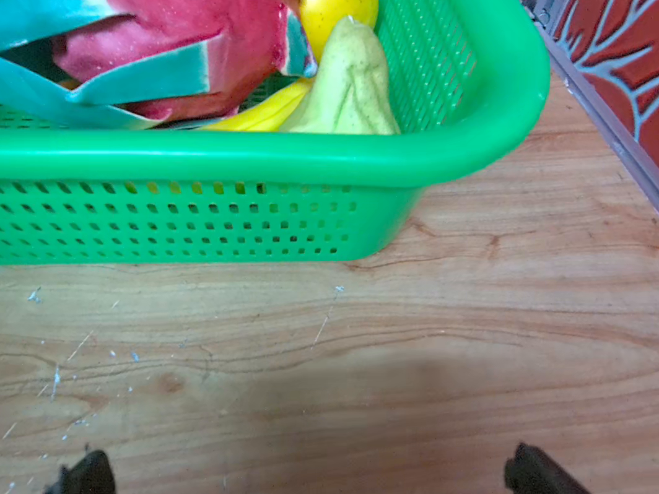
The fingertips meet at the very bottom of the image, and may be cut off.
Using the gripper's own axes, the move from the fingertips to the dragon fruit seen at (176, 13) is 5.6 cm to the left, 8.5 cm up and 13.6 cm forward.
